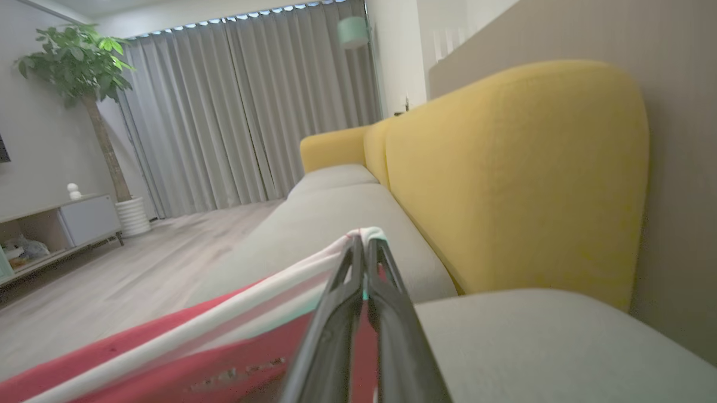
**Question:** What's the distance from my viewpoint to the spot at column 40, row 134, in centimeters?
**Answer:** Close to 241.0 cm.

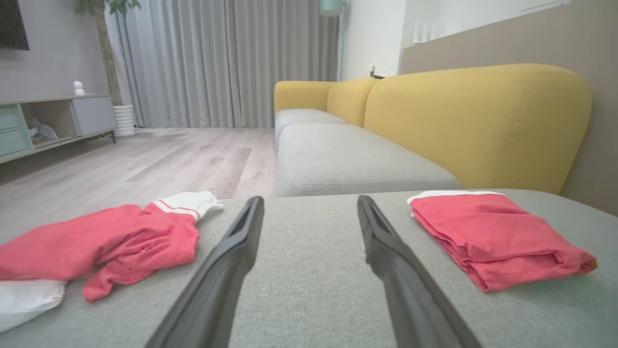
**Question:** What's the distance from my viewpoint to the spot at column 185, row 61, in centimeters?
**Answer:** Close to 322.1 cm.

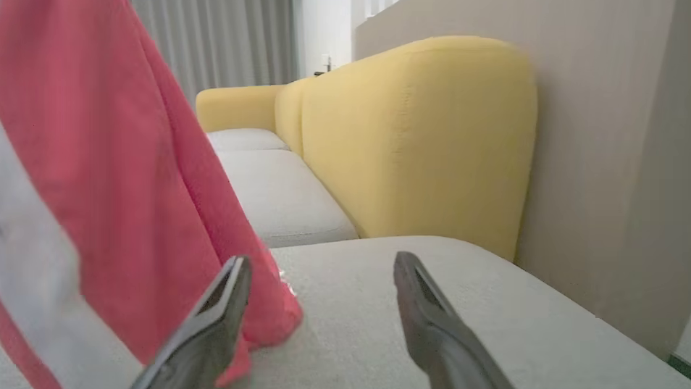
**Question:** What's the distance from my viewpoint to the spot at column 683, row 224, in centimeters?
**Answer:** Close to 64.0 cm.

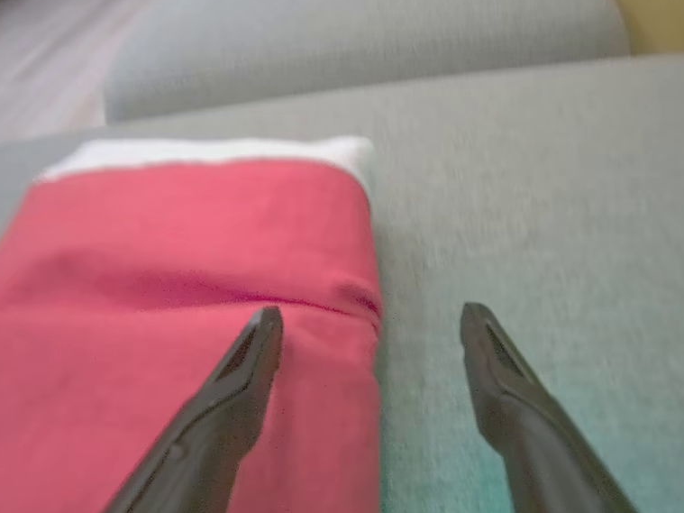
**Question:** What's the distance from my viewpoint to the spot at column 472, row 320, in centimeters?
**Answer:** Close to 9.9 cm.

